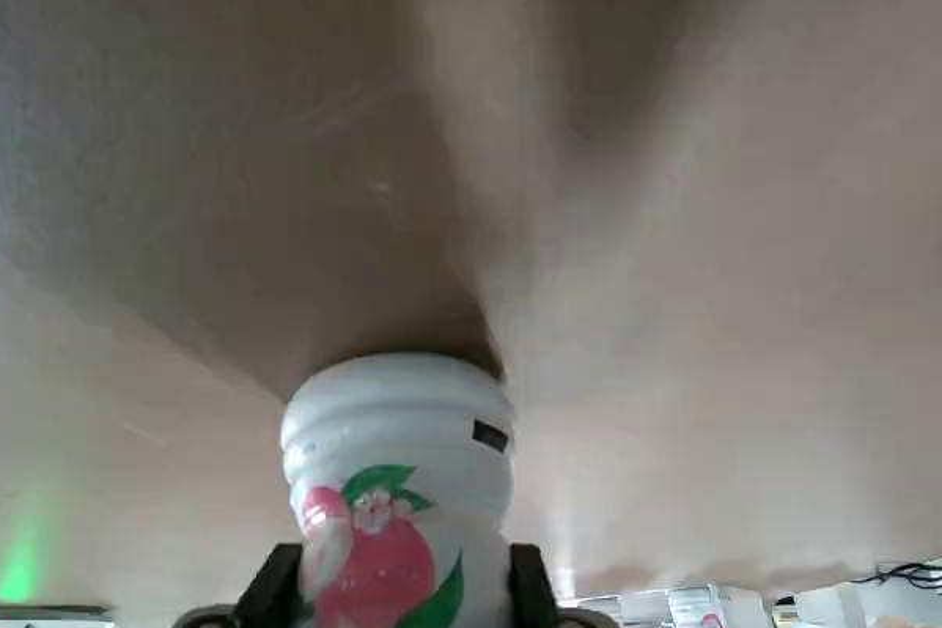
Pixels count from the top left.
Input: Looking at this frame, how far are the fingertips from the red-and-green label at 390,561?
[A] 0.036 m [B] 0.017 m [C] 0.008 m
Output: [A] 0.036 m
